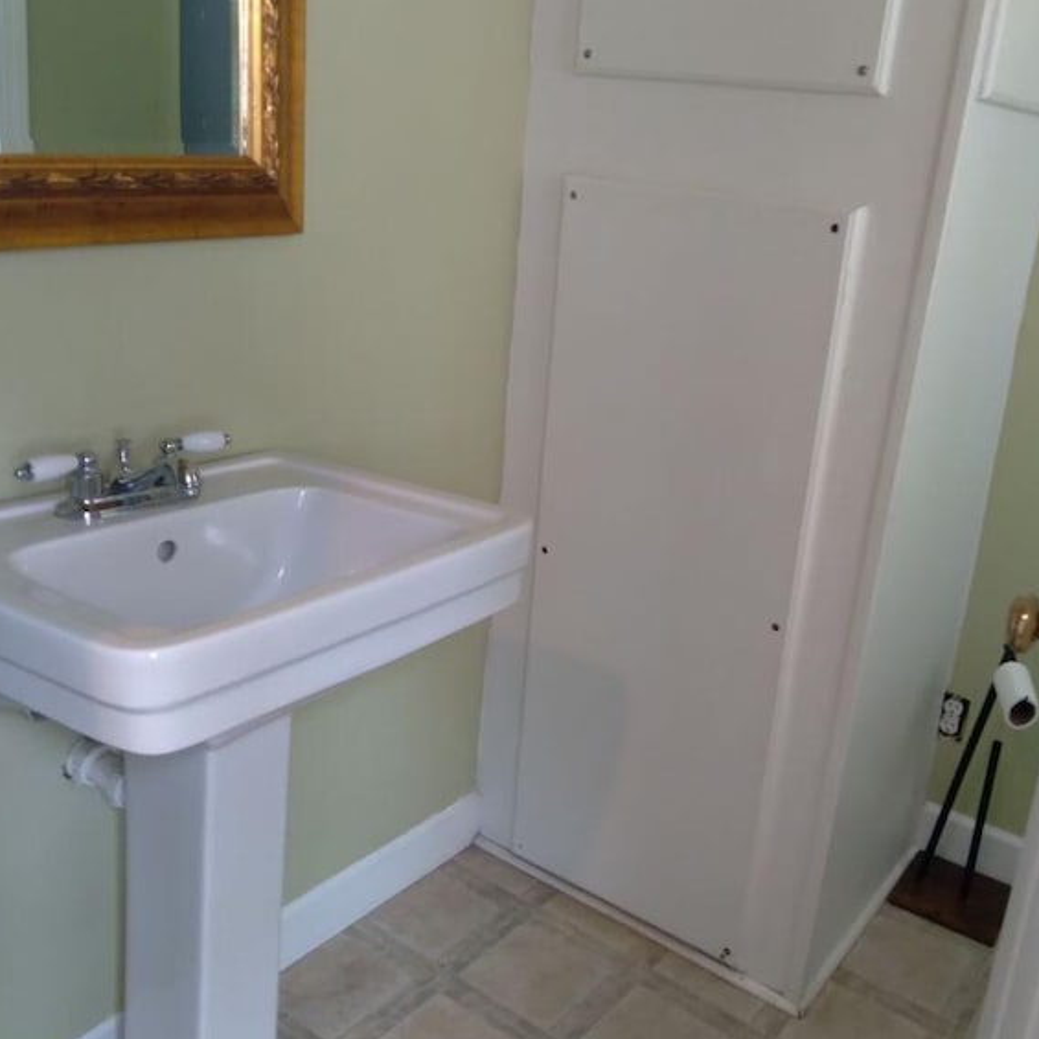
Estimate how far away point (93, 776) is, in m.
1.275
